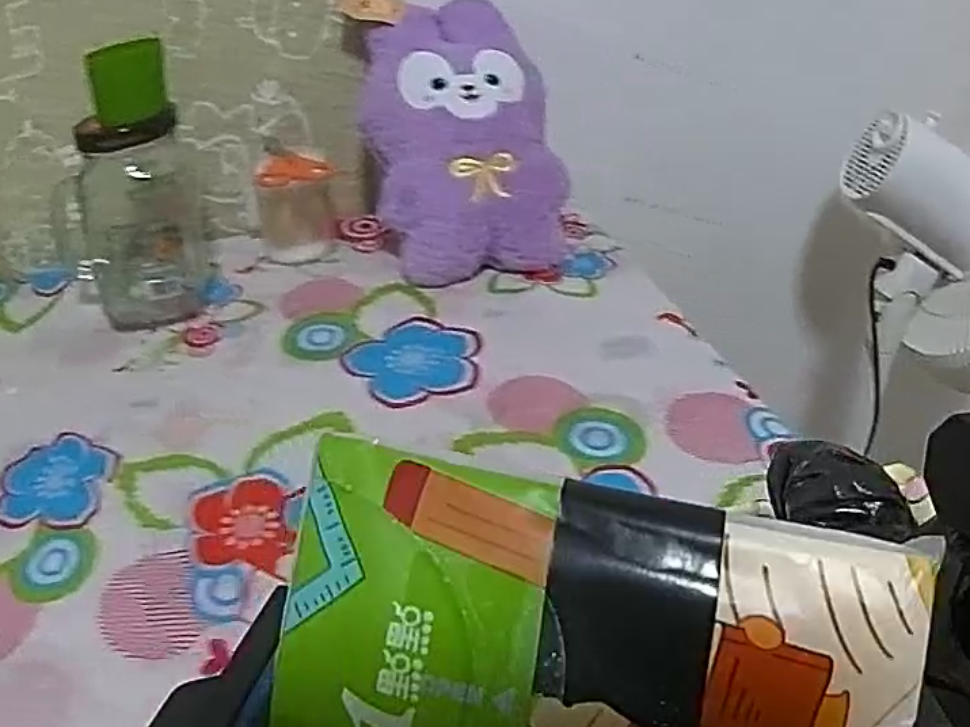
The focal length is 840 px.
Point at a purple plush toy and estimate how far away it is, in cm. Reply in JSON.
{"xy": [478, 190], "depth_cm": 54.9}
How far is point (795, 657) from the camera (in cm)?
7.9
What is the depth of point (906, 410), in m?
1.117
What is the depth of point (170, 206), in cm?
48.2
